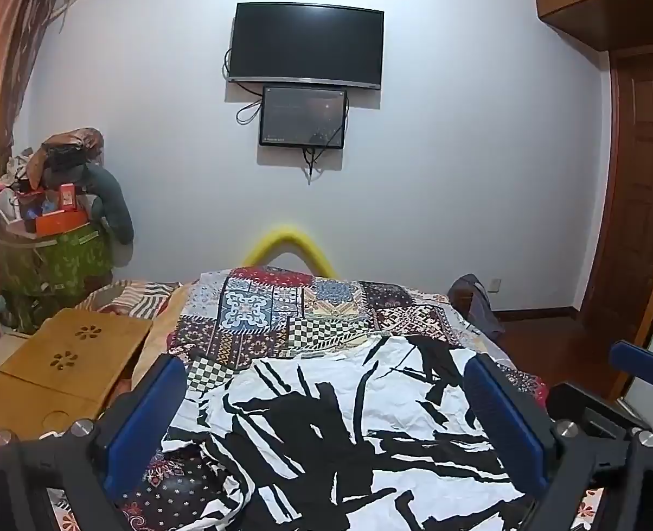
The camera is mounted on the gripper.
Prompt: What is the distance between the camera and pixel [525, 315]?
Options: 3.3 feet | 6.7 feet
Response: 6.7 feet

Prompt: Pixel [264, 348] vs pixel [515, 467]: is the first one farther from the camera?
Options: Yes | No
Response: Yes

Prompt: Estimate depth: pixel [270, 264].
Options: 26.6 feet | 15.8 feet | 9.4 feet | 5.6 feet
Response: 5.6 feet

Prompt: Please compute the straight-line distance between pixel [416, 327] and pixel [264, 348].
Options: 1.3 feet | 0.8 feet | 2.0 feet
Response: 1.3 feet

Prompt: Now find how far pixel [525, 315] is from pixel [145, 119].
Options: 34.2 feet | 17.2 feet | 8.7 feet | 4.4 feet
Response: 8.7 feet

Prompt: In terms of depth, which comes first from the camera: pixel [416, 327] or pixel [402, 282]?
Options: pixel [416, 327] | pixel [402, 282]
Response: pixel [416, 327]

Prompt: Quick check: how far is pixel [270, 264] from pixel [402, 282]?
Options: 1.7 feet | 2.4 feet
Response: 2.4 feet

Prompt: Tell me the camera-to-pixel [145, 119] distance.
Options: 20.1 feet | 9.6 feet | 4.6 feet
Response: 4.6 feet

